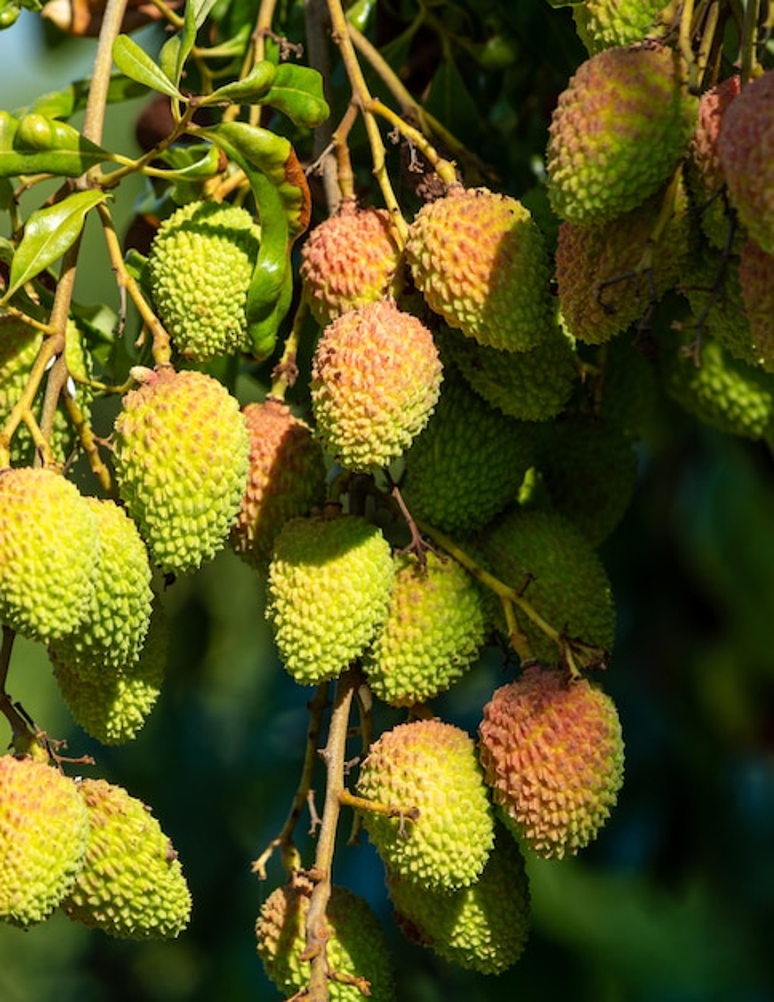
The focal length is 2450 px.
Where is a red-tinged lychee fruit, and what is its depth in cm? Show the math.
Location: (552, 759)
Edges: (541, 668), (565, 855)
Size in pixels = √((565 - 541)² + (855 - 668)²) = 189 px
Real size ≈ 3.6 cm
Distance = focal length · real size / size in pixels = 2450 · 3.6 / 189 = 46.7 cm
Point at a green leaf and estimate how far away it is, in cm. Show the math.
Location: (141, 68)
Edges: (114, 42), (181, 100)
Size in pixels = √((181 - 114)² + (100 - 42)²) = 89 px
Real size ≈ 1.7 cm
Distance = focal length · real size / size in pixels = 2450 · 1.7 / 89 = 46.8 cm
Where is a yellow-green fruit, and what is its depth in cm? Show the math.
Location: (181, 464)
Edges: (171, 368), (187, 570)
Size in pixels = √((187 - 171)² + (570 - 368)²) = 203 px
Real size ≈ 3.7 cm
Distance = focal length · real size / size in pixels = 2450 · 3.7 / 203 = 44.7 cm
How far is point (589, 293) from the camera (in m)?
0.44
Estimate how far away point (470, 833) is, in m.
0.47
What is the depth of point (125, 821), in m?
0.47
